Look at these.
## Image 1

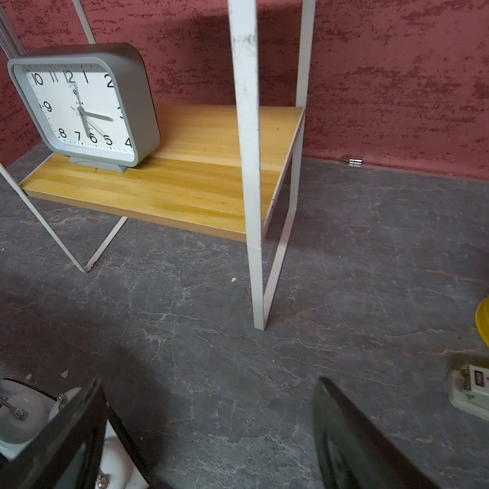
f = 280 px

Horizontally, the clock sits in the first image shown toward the left.
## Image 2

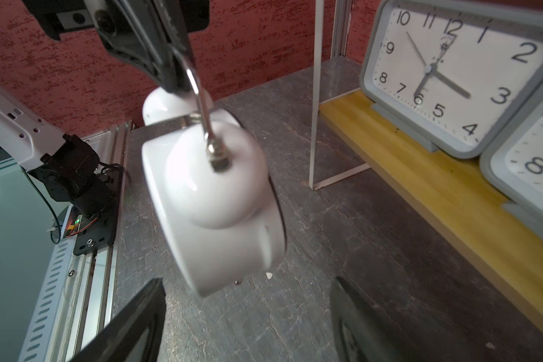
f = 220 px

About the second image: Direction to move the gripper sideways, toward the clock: right.
